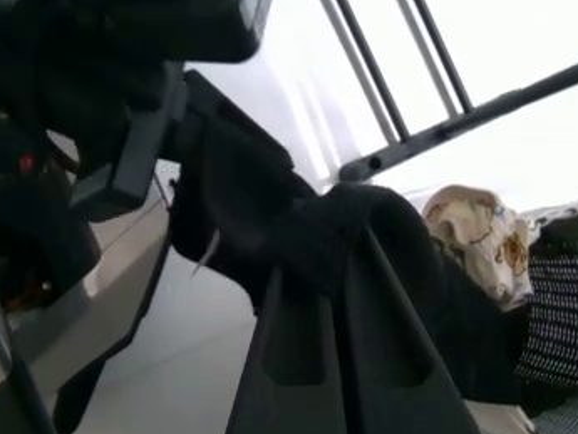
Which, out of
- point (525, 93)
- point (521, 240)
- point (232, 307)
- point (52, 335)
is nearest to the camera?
point (521, 240)

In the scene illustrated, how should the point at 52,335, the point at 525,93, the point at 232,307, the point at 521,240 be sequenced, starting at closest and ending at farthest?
1. the point at 521,240
2. the point at 52,335
3. the point at 525,93
4. the point at 232,307

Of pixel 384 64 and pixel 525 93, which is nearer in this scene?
pixel 525 93

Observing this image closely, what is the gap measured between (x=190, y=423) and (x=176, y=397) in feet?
0.156

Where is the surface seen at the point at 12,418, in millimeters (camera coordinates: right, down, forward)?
(-189, 138, 360)

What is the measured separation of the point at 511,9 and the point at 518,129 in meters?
0.233

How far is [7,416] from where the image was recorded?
0.359 metres

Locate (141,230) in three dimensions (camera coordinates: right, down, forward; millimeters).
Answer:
(-173, 16, 636)

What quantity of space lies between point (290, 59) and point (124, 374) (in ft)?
1.954

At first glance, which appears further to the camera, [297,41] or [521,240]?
[297,41]

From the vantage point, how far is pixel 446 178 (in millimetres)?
1008

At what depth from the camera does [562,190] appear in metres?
1.064

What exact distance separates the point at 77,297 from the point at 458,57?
2.600 ft

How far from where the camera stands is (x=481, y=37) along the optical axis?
103.8cm

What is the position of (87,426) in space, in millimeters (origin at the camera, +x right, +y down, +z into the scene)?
(-318, 332, 839)

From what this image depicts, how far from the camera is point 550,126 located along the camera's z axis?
1064 millimetres

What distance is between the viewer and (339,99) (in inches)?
37.97

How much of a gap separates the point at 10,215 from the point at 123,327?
0.181 m

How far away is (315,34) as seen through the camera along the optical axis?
3.151 ft

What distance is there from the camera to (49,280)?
0.648 m

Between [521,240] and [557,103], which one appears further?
[557,103]

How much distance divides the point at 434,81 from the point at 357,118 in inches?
6.64

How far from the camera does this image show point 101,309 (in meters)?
0.629
